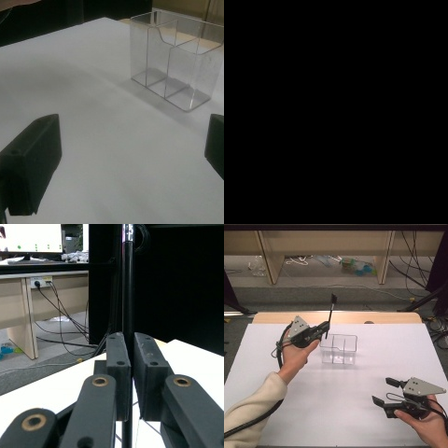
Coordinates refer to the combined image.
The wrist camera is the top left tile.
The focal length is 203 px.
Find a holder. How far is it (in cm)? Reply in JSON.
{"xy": [178, 58], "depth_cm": 25.0}
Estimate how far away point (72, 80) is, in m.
0.36
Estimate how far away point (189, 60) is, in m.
0.24
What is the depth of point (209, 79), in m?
0.27
